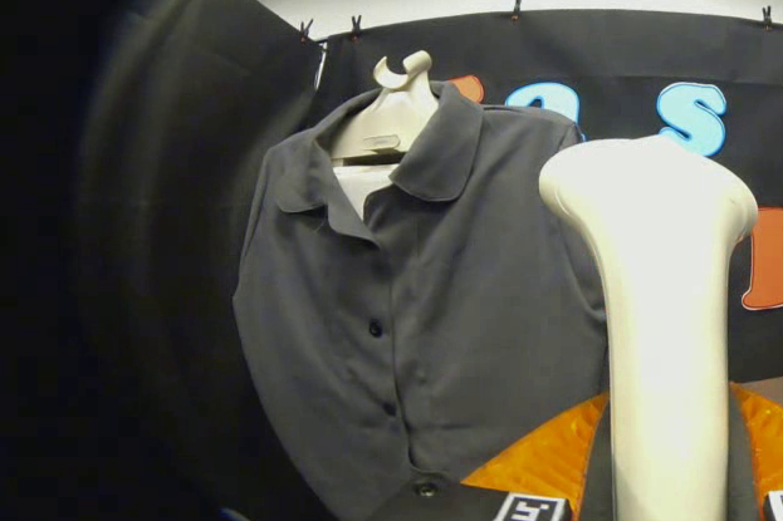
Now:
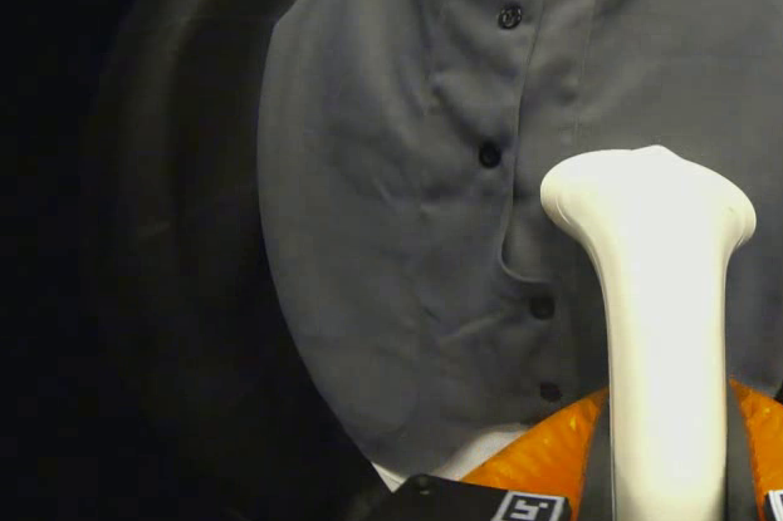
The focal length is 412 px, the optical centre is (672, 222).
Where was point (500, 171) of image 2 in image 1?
[397, 418]
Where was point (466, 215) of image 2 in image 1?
[387, 437]
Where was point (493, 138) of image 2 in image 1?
[388, 402]
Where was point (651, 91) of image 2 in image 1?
[466, 376]
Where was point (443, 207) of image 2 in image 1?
[372, 436]
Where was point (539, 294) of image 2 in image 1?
hidden
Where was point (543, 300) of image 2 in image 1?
hidden
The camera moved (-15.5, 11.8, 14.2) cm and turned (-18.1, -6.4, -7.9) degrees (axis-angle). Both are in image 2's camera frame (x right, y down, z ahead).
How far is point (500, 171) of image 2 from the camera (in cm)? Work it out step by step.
In image 1: (397, 418)
Lens distortion: too large to triangulate
Depth ≈ 23.2 cm
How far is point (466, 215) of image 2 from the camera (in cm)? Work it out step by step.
In image 1: (387, 437)
Lens distortion: too large to triangulate
Depth ≈ 23.4 cm
